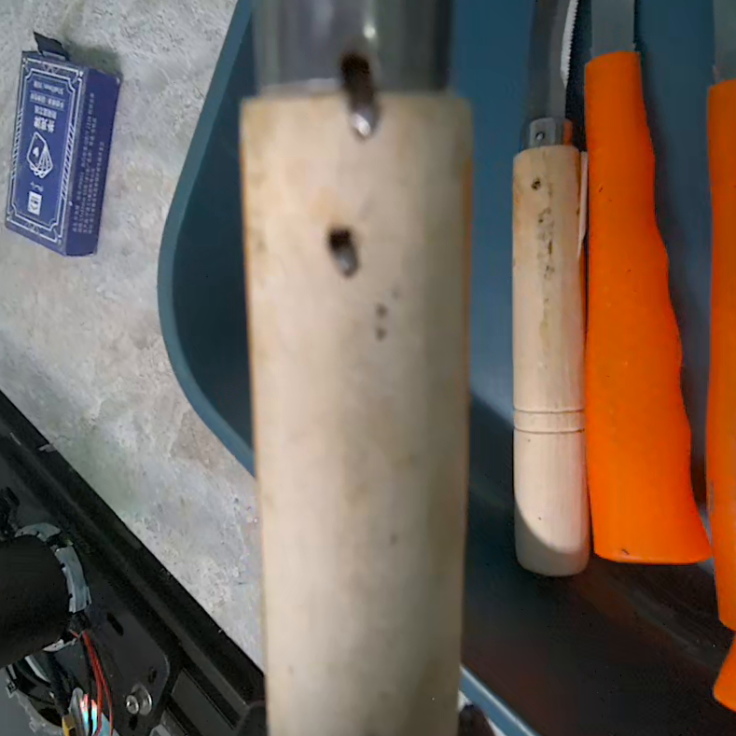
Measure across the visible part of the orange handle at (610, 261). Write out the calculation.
Actual size ~ 13.9 cm
Endpoints: (584, 79), (654, 561)
Size in pixels = sqrt((654 - 584)**2 + (561 - 79)**2) = 487 px
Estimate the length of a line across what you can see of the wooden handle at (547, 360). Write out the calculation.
Actual size ~ 2.0 cm
Endpoints: (514, 361), (582, 360)
Size in pixels = sqrt((582 - 514)**2 + (361 - 360)**2) = 68 px
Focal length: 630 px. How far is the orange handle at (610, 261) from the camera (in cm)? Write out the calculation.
Depth = focal length * actual size / size in pixels = 630 * 13.9 / 487 = 18.0 cm
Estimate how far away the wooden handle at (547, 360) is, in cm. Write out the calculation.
Depth = focal length * actual size / size in pixels = 630 * 2.0 / 68 = 18.5 cm
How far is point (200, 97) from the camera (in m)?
0.29
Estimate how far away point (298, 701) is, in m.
0.07
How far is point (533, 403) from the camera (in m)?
0.20
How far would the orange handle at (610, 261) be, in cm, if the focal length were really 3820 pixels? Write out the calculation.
Depth = focal length * actual size / size in pixels = 3820 * 13.9 / 487 = 109.0 cm
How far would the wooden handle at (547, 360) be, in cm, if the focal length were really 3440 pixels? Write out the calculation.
Depth = focal length * actual size / size in pixels = 3440 * 2.0 / 68 = 101.2 cm
